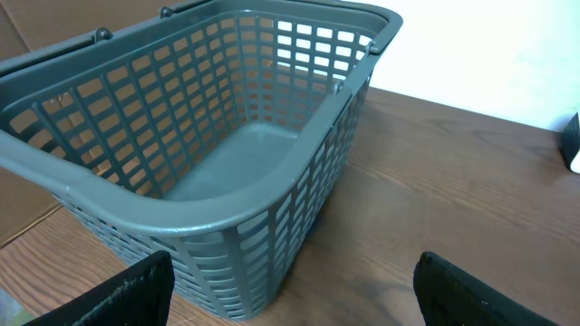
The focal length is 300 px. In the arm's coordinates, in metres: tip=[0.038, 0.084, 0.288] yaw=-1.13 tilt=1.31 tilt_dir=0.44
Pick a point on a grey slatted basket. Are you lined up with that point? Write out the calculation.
Grey slatted basket: pixel (194, 105)
Spot straight below the gripper: below the image
Error right in the image ≈ -0.164 m
Error up in the image ≈ 0.381 m
Image right, in the arm's axes = (cos(yaw), sin(yaw)) = (cos(-1.13), sin(-1.13)) = (0.427, -0.904)
Image up, in the arm's axes = (-sin(yaw), cos(yaw)) = (0.904, 0.427)
Move = error right × image right + error up × image up = -0.164 × (0.427, -0.904) + 0.381 × (0.904, 0.427) = (0.274, 0.311) m
Target = tip + move = (0.038, 0.084) + (0.274, 0.311) = (0.312, 0.395) m
Distance to move = √(0.274² + 0.311²) = 0.414 m
Lined up (within 0.02 m)? 0.414 ≥ 0.02, so no
